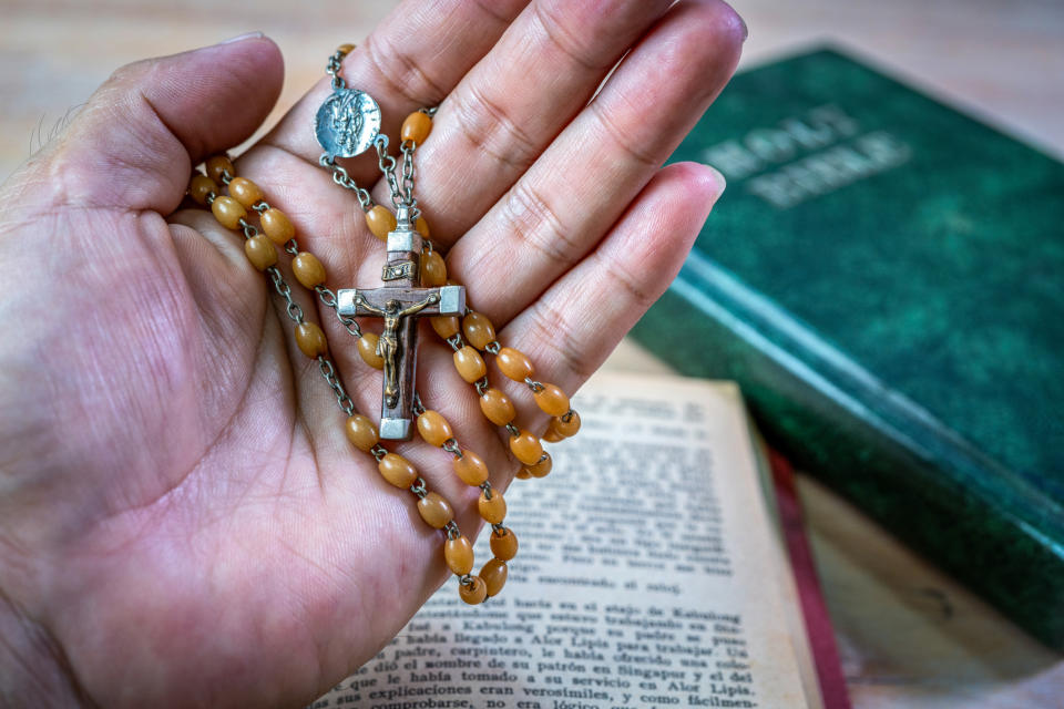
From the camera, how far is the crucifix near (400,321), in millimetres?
About 224 mm.
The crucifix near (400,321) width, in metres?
About 0.023 m.
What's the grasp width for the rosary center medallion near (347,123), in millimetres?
About 13 mm.
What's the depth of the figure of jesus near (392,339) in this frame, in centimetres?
About 22.3 cm.
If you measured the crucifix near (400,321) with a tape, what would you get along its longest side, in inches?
About 1.7 in.
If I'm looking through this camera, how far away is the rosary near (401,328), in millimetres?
About 224 mm.
